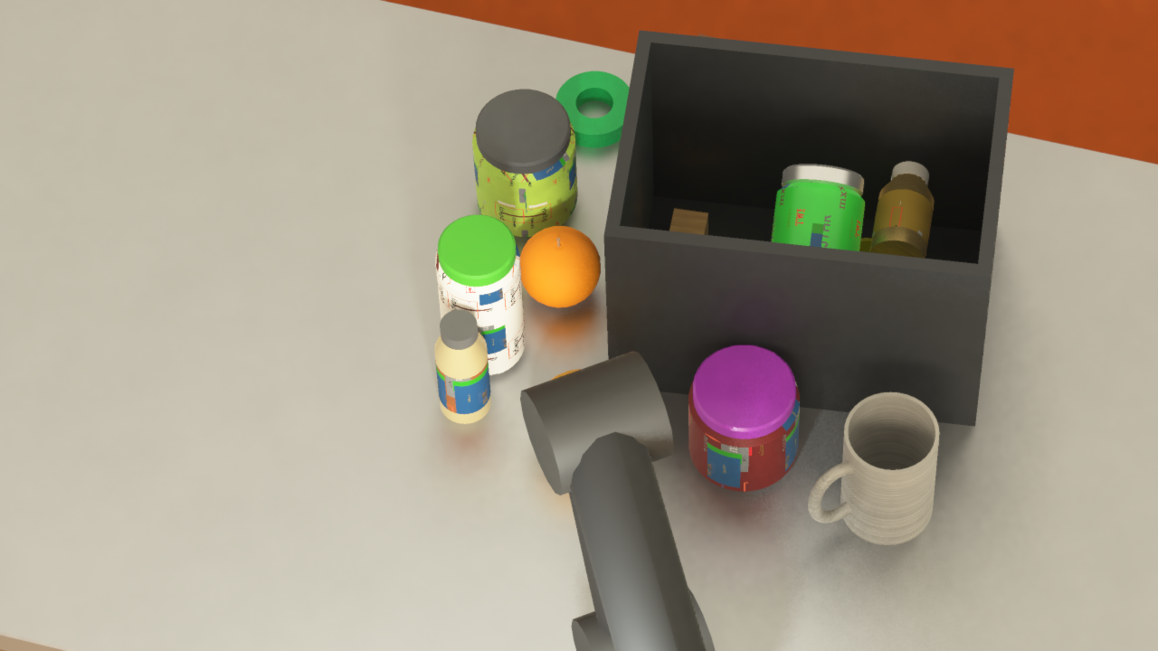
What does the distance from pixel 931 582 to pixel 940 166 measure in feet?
1.152

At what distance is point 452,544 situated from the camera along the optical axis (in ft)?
10.963

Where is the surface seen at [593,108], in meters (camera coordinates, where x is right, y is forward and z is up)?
(0.012, 3.570, 0.185)

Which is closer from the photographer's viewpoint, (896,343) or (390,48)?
(896,343)

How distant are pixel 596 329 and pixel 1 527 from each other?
513 millimetres

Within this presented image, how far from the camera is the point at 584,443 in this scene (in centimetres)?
300.0

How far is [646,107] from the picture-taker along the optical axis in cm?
335.7

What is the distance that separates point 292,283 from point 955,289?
0.588 m

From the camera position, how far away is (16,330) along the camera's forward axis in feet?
11.360

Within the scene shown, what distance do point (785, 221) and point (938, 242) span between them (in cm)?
21.9

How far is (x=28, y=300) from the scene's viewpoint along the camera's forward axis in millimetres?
3478

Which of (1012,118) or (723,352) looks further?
(1012,118)

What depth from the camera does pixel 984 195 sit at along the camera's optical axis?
344.4 centimetres

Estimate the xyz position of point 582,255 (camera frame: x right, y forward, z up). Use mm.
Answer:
(3, 3420, 57)

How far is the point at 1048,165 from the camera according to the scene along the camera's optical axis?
3526mm

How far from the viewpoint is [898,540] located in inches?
130.96

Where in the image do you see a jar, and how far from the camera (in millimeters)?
(744, 418), 3288 millimeters

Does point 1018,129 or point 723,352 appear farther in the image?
point 1018,129
